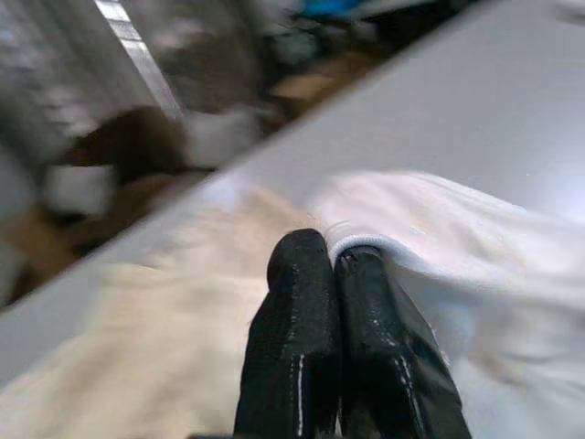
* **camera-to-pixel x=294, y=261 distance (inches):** 3.0
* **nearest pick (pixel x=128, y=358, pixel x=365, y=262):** pixel x=365, y=262
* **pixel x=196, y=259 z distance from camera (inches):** 15.8
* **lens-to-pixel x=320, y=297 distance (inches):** 2.6
